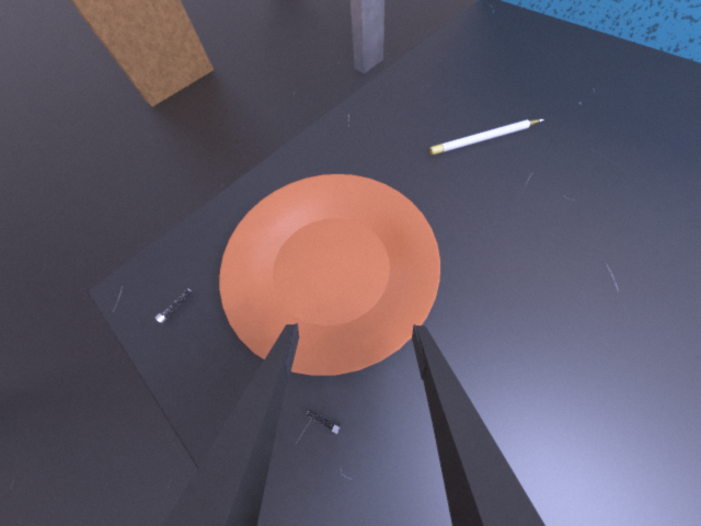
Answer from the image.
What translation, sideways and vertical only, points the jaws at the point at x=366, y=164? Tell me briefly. Adjust 1.1 centimeters right and 5.6 centimeters up.
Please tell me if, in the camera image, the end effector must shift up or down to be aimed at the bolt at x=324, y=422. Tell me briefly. It's down.
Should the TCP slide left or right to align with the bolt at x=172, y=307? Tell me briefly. Left, judging by the image.
